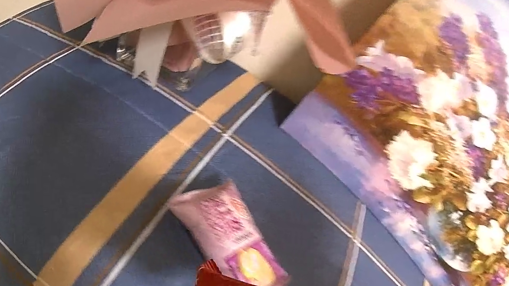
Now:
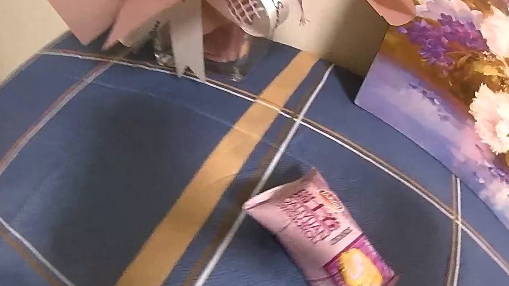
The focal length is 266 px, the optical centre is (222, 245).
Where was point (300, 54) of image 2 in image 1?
[244, 76]
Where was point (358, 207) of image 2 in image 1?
[263, 216]
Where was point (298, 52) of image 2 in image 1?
[244, 73]
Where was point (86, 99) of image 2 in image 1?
[45, 79]
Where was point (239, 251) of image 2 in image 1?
[158, 239]
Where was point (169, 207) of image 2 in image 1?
[104, 195]
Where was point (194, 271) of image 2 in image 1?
[119, 252]
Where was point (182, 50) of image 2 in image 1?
[145, 55]
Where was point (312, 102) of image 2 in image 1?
[243, 121]
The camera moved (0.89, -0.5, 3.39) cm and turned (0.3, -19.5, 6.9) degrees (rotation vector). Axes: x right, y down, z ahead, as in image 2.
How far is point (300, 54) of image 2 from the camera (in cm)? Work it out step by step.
In image 1: (244, 76)
Lens distortion: too large to triangulate
Depth ≈ 27.2 cm
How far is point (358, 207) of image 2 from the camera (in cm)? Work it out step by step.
In image 1: (263, 216)
Lens distortion: too large to triangulate
Depth ≈ 19.2 cm
